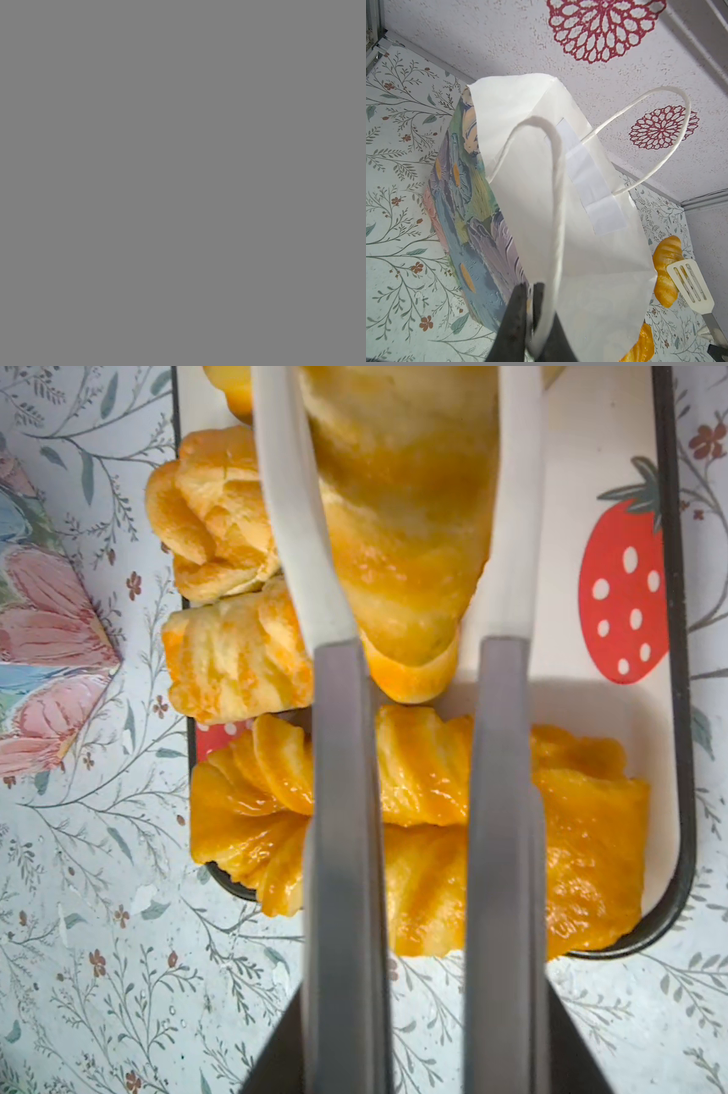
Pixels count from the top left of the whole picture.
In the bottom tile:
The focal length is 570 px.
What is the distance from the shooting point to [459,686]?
25.6 centimetres

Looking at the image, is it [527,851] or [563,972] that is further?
[563,972]

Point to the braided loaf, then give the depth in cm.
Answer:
[418,832], 24.2 cm

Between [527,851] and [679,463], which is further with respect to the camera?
[679,463]

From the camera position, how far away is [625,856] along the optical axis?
0.186m

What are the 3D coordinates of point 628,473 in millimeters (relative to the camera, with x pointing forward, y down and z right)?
(207, -95, 105)

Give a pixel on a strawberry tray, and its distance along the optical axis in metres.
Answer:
[681,680], 0.192 metres

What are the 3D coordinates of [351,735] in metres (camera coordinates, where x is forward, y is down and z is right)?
(0.075, 0.001, -0.001)

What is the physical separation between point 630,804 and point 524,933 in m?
0.139

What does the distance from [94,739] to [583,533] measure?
357 millimetres

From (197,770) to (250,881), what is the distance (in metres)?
0.061

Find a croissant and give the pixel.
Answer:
(405, 409)

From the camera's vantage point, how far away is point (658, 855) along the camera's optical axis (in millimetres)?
202

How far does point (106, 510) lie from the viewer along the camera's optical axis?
0.405 metres

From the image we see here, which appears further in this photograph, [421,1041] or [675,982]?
[421,1041]

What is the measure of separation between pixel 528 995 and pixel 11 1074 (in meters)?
0.589

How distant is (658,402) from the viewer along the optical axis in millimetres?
188

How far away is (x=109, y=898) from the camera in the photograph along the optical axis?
0.428 m

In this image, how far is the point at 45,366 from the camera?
439 millimetres

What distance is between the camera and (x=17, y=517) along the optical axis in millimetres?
421
